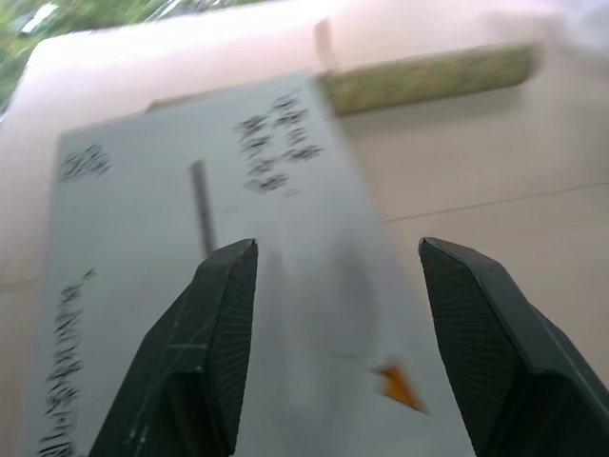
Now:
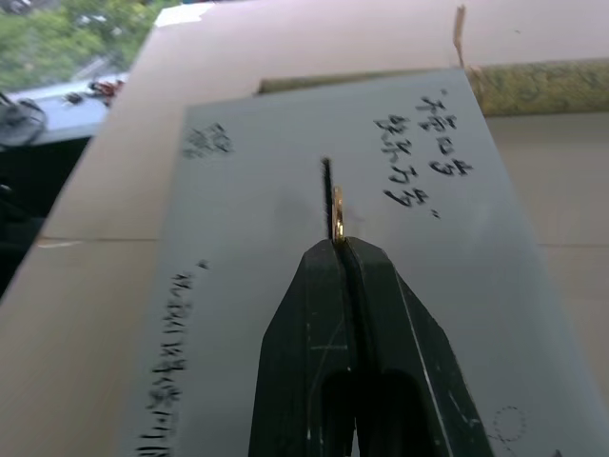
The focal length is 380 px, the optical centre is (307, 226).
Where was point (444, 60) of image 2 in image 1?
[321, 65]
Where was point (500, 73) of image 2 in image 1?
[366, 72]
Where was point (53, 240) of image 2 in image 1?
out of view
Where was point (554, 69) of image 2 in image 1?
[409, 64]
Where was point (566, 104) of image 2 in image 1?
[425, 92]
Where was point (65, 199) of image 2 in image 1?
out of view
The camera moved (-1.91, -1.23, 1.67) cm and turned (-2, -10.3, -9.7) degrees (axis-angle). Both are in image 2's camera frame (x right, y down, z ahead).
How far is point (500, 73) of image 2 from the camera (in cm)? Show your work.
In image 1: (366, 72)
Lens distortion: small
Without the rotation = (366, 72) rotated by (2, 10.3, 9.7) degrees = (469, 67)
Parallax in x = 469 − 500 = -31 px
Pixels from centre = 469 − 307 = 162 px
Depth = (focal length × move right − pixels from centre × move ahead) ÷ parallax = (380 × (-1.91) − 162 × 1.67) ÷ (-31) = (-725.8 − 270.54) ÷ (-31) = -996.34 ÷ (-31) = 32.1 cm
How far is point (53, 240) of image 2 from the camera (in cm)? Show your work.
In image 1: out of view, so can't triangulate
Depth ≈ 34.6 cm
